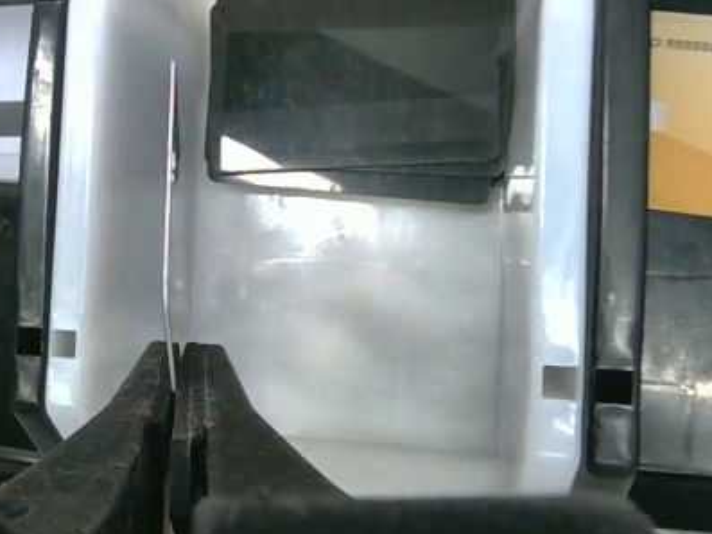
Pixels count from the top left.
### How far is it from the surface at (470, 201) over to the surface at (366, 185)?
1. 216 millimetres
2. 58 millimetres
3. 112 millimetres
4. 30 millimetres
4. 30 millimetres

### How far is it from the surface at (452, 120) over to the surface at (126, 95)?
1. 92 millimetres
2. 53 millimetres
1. 92 millimetres

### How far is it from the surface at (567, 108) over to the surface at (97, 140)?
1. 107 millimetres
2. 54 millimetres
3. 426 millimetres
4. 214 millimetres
1. 107 millimetres

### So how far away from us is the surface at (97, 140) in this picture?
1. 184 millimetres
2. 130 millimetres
1. 184 millimetres

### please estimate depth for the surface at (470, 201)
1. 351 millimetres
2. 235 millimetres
2. 235 millimetres

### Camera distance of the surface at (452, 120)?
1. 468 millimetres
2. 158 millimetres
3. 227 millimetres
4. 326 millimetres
3. 227 millimetres

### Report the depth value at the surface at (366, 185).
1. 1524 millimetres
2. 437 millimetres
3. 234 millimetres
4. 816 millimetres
3. 234 millimetres

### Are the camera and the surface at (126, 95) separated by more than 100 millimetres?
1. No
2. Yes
2. Yes

